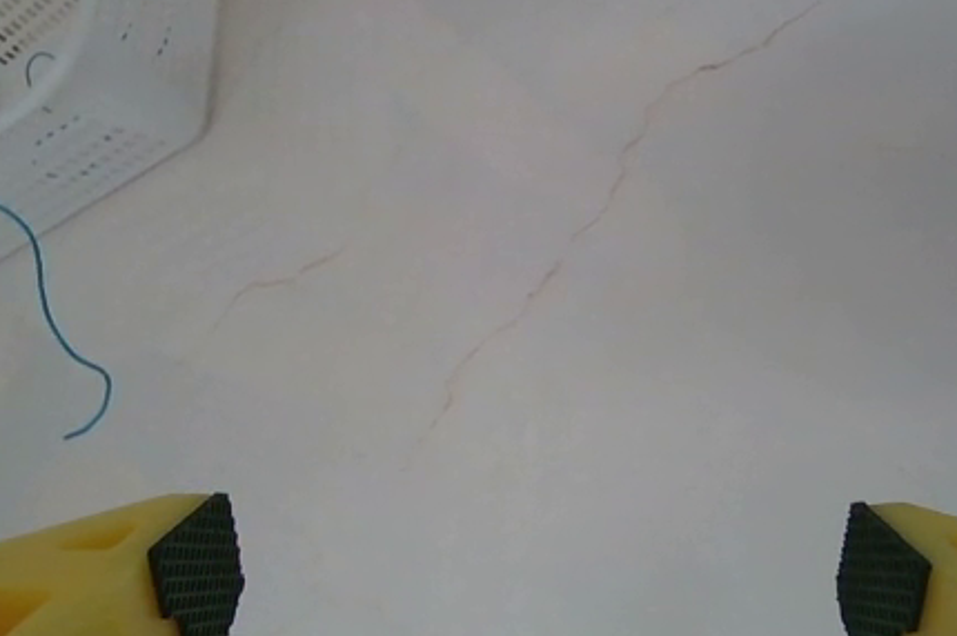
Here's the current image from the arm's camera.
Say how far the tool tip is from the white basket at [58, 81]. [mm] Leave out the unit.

407

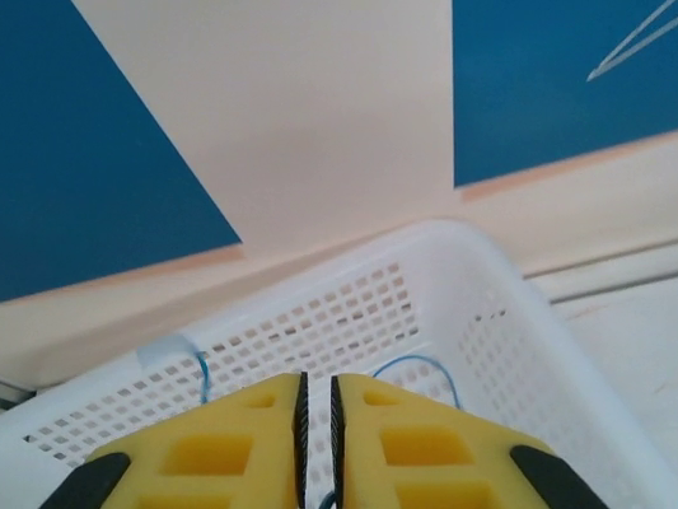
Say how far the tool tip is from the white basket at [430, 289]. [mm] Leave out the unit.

232

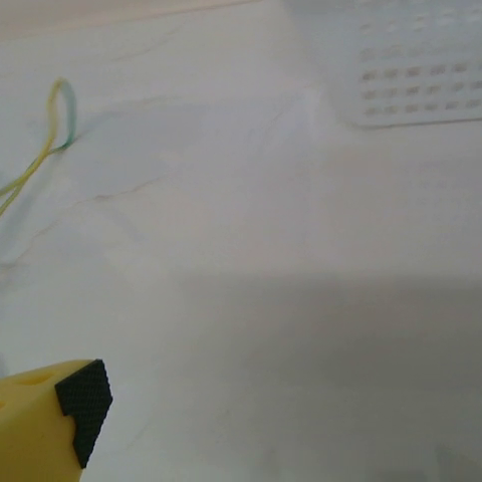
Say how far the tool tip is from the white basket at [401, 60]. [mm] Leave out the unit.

151

